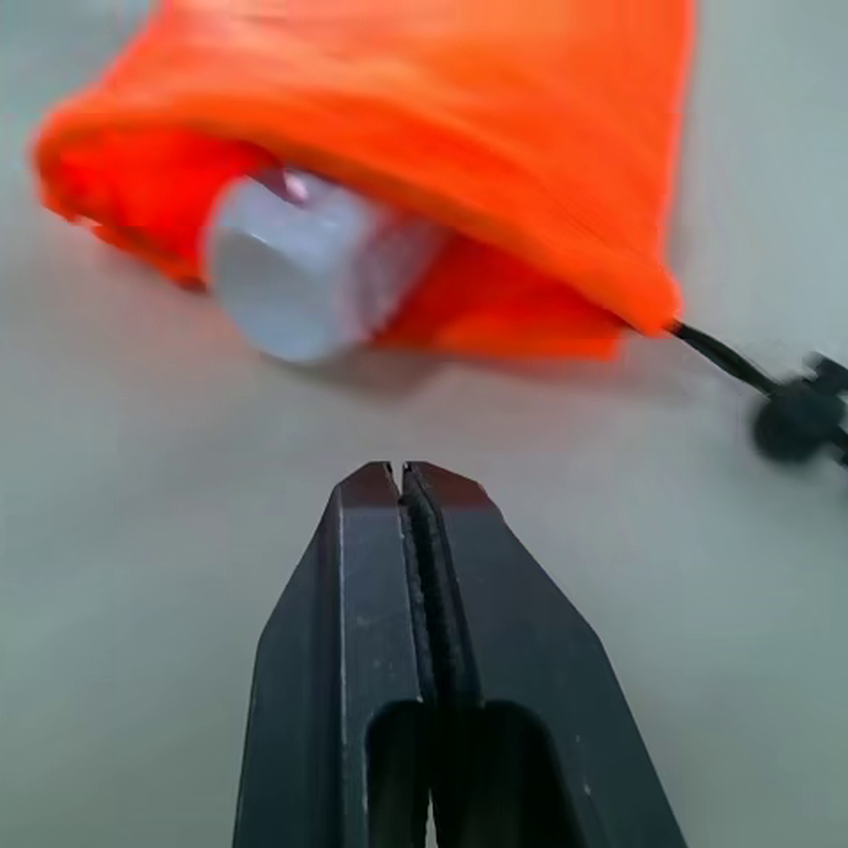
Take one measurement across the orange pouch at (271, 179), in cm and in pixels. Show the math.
Real span ≈ 13.9 cm
Opposite edges: (41, 179), (672, 179)
Span in pixels = 672 - 41 = 631 px
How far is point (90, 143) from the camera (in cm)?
13.6
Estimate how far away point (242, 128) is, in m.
0.12
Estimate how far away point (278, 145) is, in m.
0.12
